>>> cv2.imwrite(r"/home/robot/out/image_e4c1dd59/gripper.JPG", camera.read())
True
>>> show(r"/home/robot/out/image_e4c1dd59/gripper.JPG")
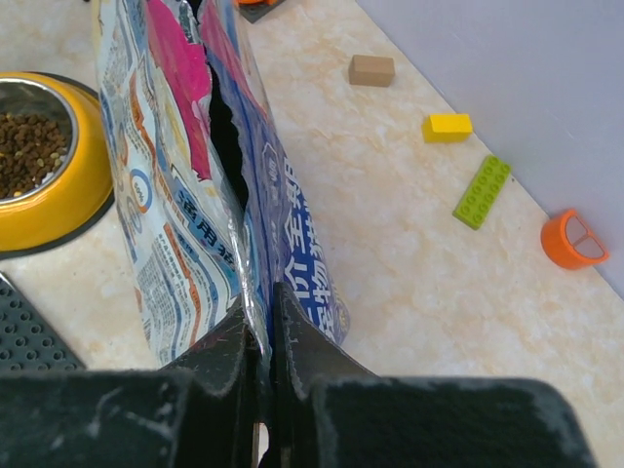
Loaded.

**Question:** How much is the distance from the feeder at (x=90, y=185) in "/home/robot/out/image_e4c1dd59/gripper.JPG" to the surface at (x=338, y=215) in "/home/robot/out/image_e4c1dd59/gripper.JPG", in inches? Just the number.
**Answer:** 10.2

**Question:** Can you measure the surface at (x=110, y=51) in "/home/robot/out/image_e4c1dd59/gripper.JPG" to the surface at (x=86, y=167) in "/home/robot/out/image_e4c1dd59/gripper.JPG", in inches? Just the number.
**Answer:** 7.9

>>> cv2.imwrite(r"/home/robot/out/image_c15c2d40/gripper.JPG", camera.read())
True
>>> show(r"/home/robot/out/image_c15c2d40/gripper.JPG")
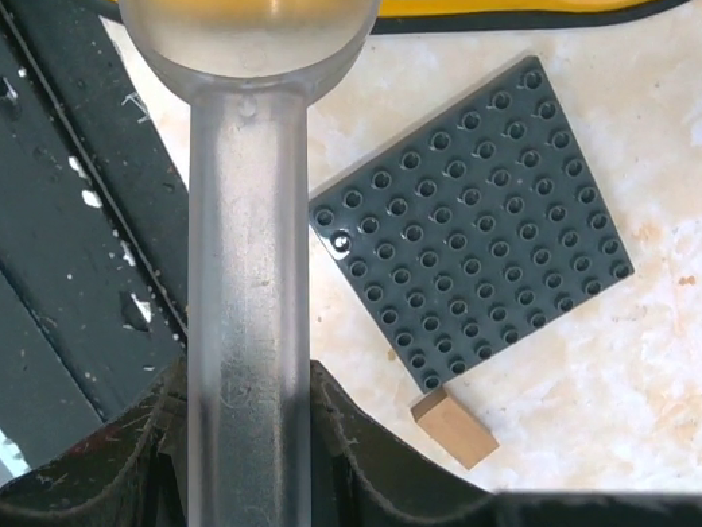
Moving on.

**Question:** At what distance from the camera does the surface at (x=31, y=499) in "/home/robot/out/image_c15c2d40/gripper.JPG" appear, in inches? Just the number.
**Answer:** 2.3

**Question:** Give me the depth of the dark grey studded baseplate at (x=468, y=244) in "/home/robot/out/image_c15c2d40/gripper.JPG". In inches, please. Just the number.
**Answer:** 12.0

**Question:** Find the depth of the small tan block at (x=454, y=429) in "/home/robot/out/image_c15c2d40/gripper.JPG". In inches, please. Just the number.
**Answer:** 13.4

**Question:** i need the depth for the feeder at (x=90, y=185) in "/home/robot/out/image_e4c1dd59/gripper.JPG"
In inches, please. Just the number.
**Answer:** 15.7

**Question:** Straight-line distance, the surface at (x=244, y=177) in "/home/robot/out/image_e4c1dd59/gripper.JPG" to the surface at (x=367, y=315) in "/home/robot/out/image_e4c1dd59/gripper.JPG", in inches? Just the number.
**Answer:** 13.6

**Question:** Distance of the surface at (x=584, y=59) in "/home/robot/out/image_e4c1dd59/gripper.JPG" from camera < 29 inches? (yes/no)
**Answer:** Yes.

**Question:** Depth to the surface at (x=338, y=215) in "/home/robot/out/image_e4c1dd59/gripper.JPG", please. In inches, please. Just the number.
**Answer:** 18.5

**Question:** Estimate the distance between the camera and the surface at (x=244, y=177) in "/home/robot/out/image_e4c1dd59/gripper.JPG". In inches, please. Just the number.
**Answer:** 4.6

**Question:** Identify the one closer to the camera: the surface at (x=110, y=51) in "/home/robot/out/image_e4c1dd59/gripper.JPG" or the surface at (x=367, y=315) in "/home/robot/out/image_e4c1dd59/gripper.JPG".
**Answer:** surface at (x=110, y=51) in "/home/robot/out/image_e4c1dd59/gripper.JPG"

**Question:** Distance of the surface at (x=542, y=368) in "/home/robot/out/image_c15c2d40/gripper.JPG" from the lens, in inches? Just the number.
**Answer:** 13.8

